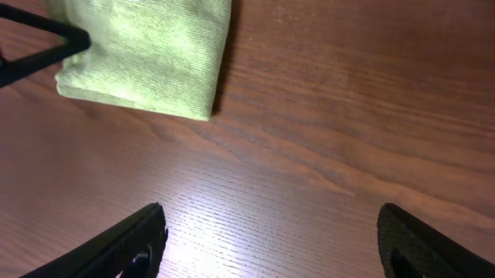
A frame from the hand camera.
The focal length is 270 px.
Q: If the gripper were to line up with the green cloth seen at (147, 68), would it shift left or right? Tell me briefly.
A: left
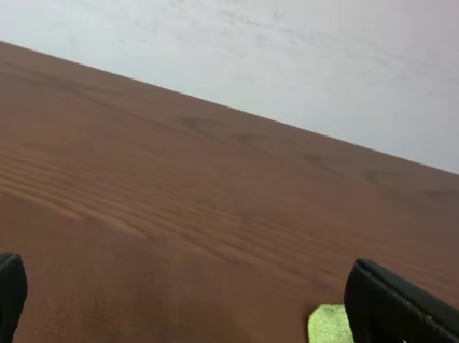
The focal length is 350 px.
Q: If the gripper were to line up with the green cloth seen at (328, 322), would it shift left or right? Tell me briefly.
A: right
